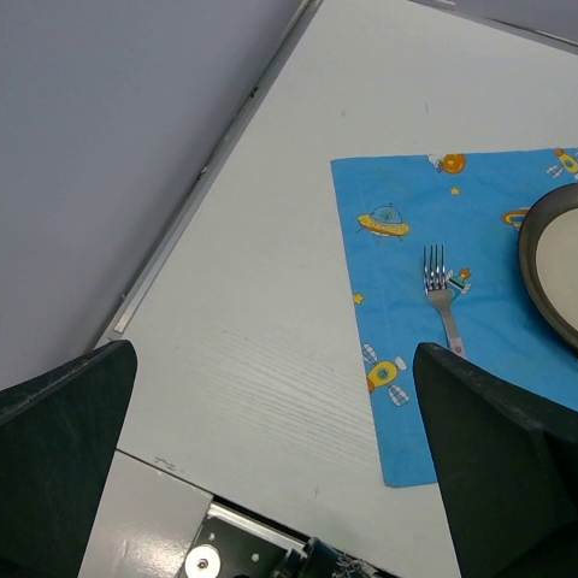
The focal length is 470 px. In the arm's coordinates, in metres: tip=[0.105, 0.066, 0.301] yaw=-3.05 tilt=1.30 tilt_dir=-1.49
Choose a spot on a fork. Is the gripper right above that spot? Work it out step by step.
Fork: at (435, 277)
Where the gripper would land: (273, 450)
Error right in the picture ≈ 0.167 m
Error up in the picture ≈ 0.174 m
Picture right, in the arm's axes = (cos(yaw), sin(yaw)) = (cos(-3.05), sin(-3.05)) = (-0.996, -0.091)
Picture up, in the arm's axes = (-sin(yaw), cos(yaw)) = (0.091, -0.996)
Move = error right · picture right + error up · picture up = 0.167 · (-0.996, -0.091) + 0.174 · (0.091, -0.996) = (-0.150, -0.189) m
Goal = tip + move = (0.105, 0.066) + (-0.150, -0.189) = (-0.045, -0.123) m
Length of the move = √((-0.150)² + (-0.189)²) = 0.241 m
Lined up (within 0.02 m)? 0.241 ≥ 0.02, so no
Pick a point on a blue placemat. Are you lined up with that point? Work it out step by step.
Blue placemat: at (461, 201)
Where the gripper would land: (273, 450)
Error right in the picture ≈ 0.209 m
Error up in the picture ≈ 0.271 m
Picture right, in the arm's axes = (cos(yaw), sin(yaw)) = (cos(-3.05), sin(-3.05)) = (-0.996, -0.091)
Picture up, in the arm's axes = (-sin(yaw), cos(yaw)) = (0.091, -0.996)
Move = error right · picture right + error up · picture up = 0.209 · (-0.996, -0.091) + 0.271 · (0.091, -0.996) = (-0.184, -0.289) m
Goal = tip + move = (0.105, 0.066) + (-0.184, -0.289) = (-0.079, -0.223) m
Length of the move = √((-0.184)² + (-0.289)²) = 0.343 m
Lined up (within 0.02 m)? 0.343 ≥ 0.02, so no
